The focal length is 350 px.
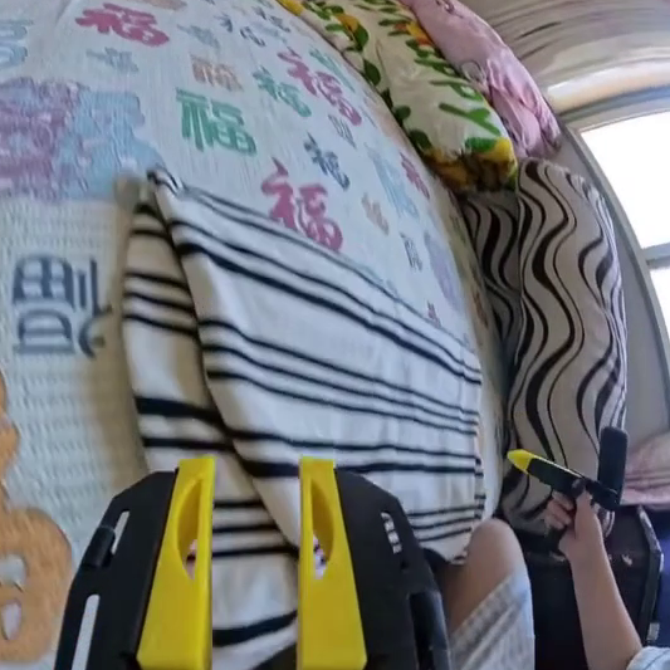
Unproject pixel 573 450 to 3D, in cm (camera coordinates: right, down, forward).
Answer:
(63.3, 24.1, 78.9)

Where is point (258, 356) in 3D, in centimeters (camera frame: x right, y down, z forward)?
(-6.3, 1.7, 29.1)

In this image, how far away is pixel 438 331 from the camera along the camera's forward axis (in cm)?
59.9

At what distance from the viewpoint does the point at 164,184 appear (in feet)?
0.920

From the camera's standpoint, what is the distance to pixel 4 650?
81 millimetres

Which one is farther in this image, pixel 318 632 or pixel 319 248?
pixel 319 248

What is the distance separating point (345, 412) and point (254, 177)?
302 millimetres

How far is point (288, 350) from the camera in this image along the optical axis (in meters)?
0.325

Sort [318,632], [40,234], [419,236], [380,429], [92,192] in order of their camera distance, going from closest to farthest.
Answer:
[318,632] → [40,234] → [92,192] → [380,429] → [419,236]

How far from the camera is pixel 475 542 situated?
62.3 cm

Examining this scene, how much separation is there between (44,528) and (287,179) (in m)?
0.477

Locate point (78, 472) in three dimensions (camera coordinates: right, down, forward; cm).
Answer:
(-16.8, 8.0, 17.6)

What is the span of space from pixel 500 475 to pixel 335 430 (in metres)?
0.676

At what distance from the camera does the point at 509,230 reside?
1.229 meters

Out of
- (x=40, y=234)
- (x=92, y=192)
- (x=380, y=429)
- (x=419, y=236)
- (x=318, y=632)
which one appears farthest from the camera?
(x=419, y=236)

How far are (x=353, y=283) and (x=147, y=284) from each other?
9.86 inches

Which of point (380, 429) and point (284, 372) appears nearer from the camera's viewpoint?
point (284, 372)

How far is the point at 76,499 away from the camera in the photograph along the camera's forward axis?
0.549ft

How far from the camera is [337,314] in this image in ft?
1.295

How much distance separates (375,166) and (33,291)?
0.708m

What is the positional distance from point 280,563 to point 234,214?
0.328 m

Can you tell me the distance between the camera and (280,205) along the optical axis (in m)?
0.438
